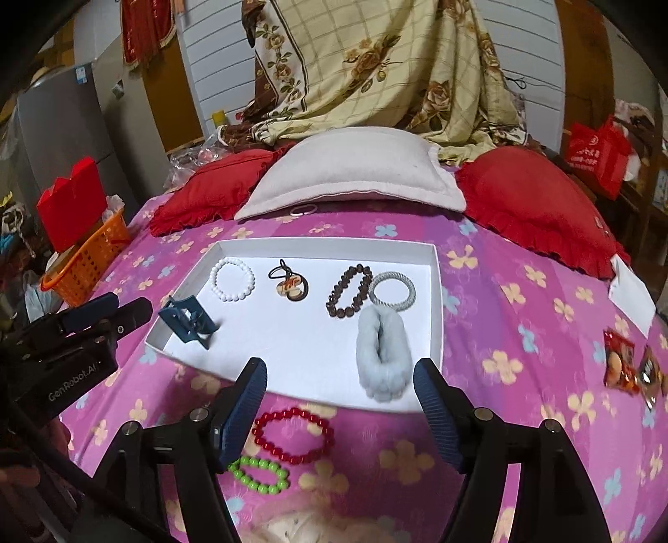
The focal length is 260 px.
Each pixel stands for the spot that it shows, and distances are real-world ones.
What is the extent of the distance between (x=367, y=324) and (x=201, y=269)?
28.5 cm

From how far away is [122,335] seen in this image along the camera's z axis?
0.392ft

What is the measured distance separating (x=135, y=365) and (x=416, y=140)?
0.68 meters

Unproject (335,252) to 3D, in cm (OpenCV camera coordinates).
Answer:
(-0.1, -6.1, 35.2)

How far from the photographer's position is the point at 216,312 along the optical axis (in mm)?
323

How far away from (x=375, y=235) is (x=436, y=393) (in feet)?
1.09

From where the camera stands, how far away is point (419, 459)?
0.17m

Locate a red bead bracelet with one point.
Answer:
(292,435)

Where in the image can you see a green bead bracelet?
(259, 474)

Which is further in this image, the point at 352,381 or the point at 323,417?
the point at 352,381

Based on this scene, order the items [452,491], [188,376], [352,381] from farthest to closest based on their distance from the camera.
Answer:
[188,376], [352,381], [452,491]

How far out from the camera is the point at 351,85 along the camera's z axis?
0.69 metres

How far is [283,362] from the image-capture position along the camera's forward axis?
259 millimetres

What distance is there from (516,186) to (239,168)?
0.59 m

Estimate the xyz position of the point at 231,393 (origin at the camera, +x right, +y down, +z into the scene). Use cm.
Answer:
(-3.9, 3.6, 8.5)

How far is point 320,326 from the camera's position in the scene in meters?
0.28

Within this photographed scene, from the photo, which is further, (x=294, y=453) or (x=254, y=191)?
(x=254, y=191)

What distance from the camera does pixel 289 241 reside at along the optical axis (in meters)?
0.36

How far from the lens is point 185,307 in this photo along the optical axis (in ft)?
0.85
